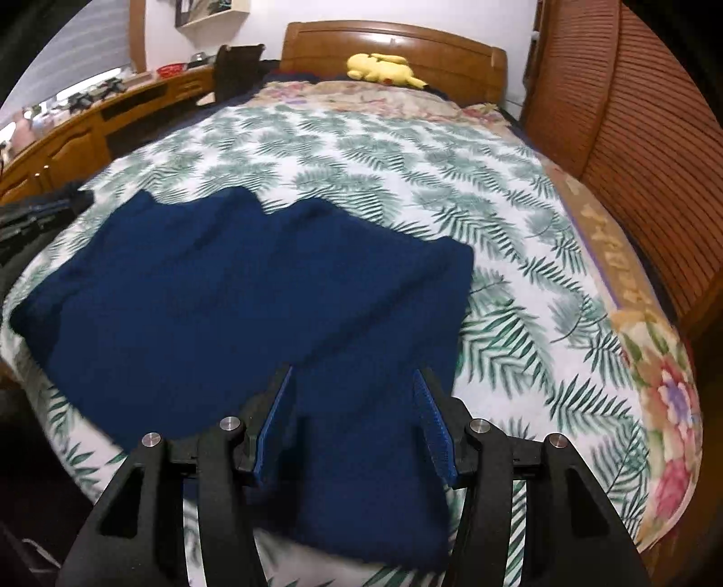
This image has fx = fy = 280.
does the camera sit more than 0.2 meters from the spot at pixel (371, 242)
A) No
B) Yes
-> B)
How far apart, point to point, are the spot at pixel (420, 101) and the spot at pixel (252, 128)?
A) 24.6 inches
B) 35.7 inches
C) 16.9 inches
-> B)
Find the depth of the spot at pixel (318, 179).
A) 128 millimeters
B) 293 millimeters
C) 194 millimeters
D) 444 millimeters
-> D)
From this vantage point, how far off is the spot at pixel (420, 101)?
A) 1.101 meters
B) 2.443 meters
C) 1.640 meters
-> A)
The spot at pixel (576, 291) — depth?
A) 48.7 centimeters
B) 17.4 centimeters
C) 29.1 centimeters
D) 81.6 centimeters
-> C)
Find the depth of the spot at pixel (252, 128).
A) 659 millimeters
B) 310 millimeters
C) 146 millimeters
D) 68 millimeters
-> A)
